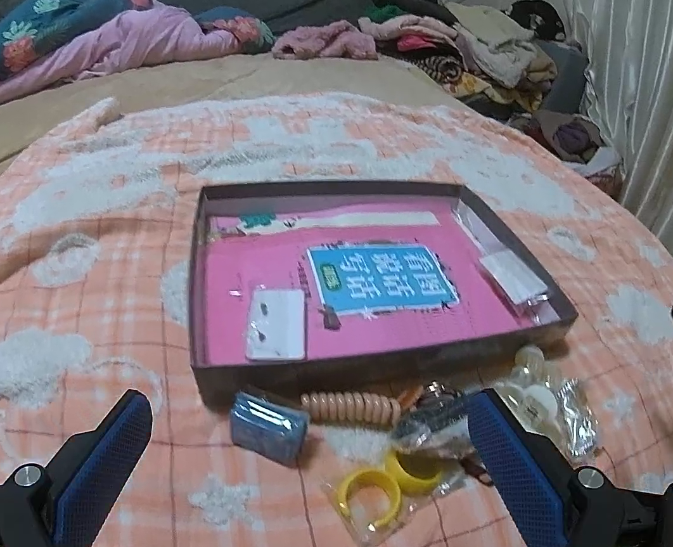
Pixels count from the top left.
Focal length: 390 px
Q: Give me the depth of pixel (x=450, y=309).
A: About 32.6 cm.
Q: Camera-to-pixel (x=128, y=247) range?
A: Approximately 33.7 cm.
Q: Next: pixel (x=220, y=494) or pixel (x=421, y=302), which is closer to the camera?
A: Pixel (x=220, y=494), I think.
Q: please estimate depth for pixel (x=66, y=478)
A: I'd say 5.8 cm.
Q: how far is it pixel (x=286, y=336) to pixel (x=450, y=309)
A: About 14.6 cm.
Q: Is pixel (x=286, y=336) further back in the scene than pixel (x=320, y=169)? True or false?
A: False
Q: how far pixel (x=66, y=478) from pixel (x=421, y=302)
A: My estimate is 29.9 cm.
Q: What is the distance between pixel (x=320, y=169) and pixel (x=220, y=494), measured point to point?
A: Just about 41.9 cm.
